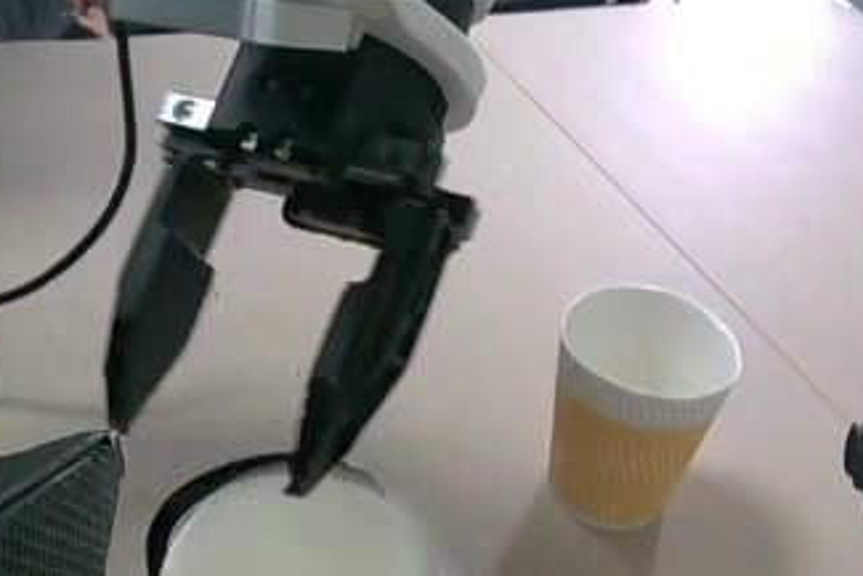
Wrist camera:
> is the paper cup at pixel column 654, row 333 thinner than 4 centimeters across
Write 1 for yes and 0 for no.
0
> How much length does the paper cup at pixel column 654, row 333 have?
It measures roughly 9.9 centimeters.
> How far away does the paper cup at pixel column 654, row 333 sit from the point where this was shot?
43.6 centimeters.
